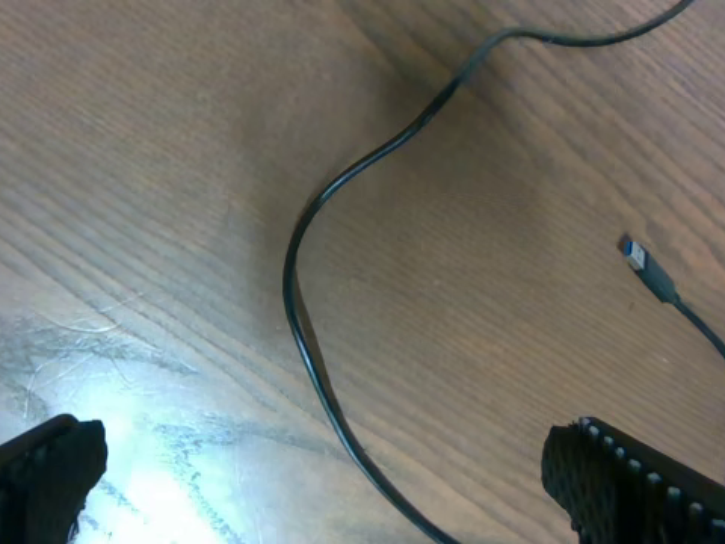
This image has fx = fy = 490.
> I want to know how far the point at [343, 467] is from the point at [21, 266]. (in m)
0.182m or so.
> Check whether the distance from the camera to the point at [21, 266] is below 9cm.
No
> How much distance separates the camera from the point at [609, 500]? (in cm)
8.5cm.
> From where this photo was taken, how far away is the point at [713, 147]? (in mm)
Close to 302mm.
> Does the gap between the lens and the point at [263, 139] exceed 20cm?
Yes
